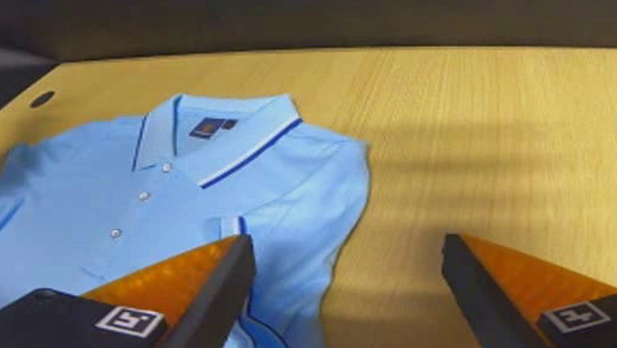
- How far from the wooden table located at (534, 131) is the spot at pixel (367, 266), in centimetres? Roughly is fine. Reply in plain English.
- Between the spot at pixel (367, 266) and the wooden table located at (534, 131), the distance is 17 cm.
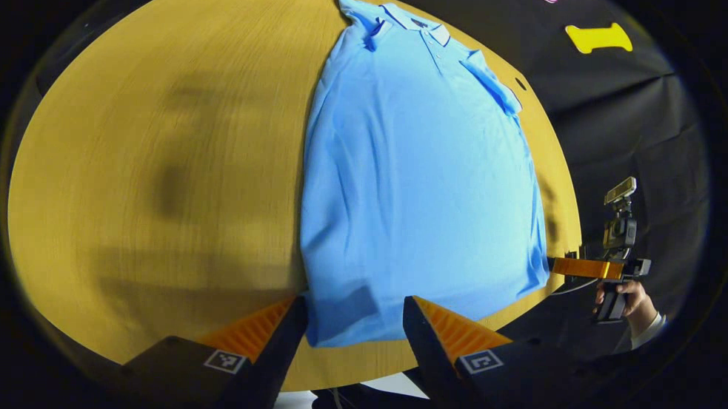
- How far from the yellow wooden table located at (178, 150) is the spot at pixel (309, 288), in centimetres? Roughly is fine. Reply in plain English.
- Between the spot at pixel (309, 288) and the yellow wooden table located at (178, 150), the distance is 14 cm.
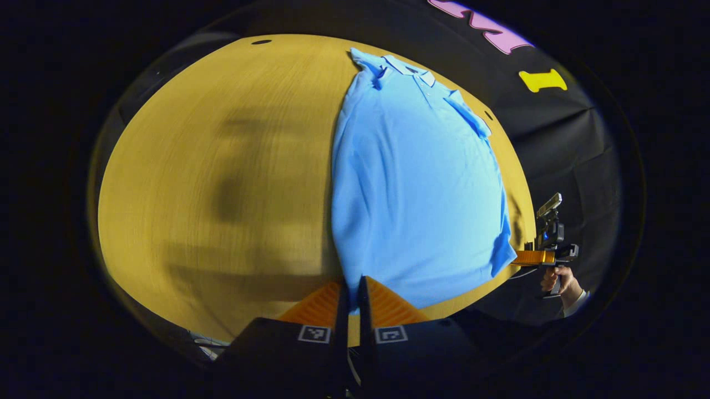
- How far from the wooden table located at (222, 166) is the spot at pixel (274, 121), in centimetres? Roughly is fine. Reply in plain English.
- Between the spot at pixel (274, 121) and the wooden table located at (222, 166), the distance is 8 cm.
